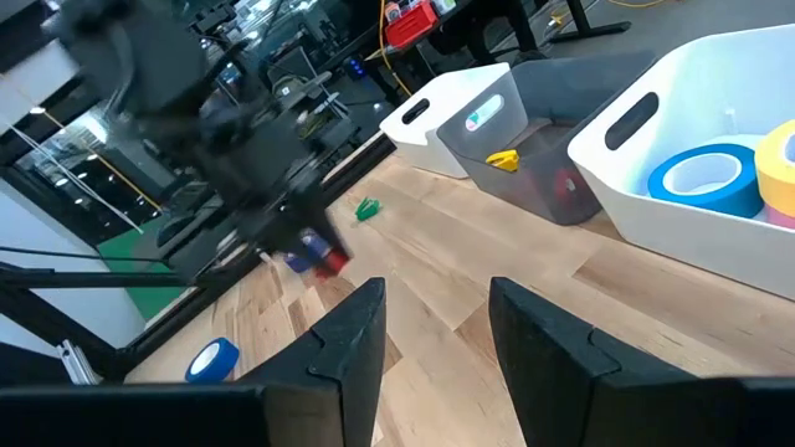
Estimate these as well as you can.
Q: Between saying the white bin at [722, 81] is on the photo's right and saying it is on the photo's left, which is accurate, the first or the second?
A: the first
Q: Ignoring the half of the frame that the yellow roll at [774, 159] is in, which half remains to look at, left or right?
A: left
Q: Would the right arm have the shorter reach to the white bin at [722, 81], if arms stood at the photo's left and right edges?
A: yes
